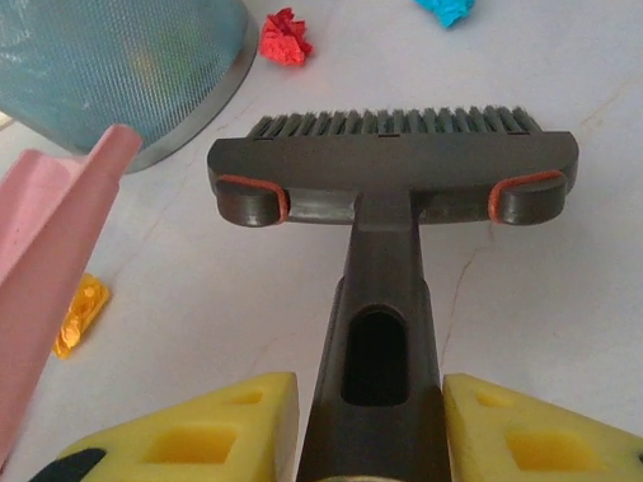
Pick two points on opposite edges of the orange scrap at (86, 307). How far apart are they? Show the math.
Real size: about 5.8 cm
Edges: (65, 357), (99, 279)
Apparent size = sqrt((99 - 65)^2 + (357 - 279)^2) = 85 px
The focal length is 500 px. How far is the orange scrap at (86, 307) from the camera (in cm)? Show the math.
Depth = focal length * real size / apparent size = 500 * 5.8 / 85 = 34.1 cm
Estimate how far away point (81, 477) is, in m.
0.059
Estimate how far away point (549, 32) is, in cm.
30.2
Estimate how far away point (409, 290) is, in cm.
11.1
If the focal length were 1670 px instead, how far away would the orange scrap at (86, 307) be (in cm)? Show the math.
Depth = focal length * real size / apparent size = 1670 * 5.8 / 85 = 114.0 cm
